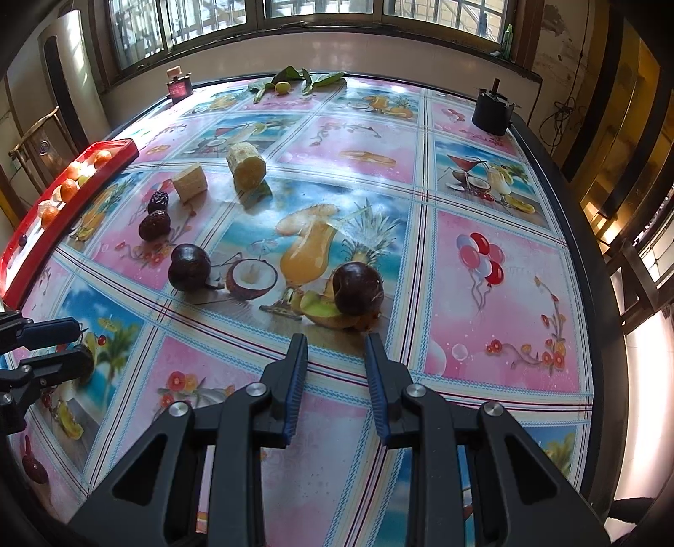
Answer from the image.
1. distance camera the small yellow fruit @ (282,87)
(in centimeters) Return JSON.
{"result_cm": 34}
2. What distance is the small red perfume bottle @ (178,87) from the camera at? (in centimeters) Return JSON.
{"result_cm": 40}
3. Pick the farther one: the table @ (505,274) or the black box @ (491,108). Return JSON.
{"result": "black box"}
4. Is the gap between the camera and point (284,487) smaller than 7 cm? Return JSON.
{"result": false}
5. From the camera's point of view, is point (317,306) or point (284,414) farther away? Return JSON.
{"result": "point (317,306)"}
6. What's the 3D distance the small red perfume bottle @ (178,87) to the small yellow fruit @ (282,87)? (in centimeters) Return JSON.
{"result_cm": 31}
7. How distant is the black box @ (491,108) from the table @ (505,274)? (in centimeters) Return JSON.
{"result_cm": 29}
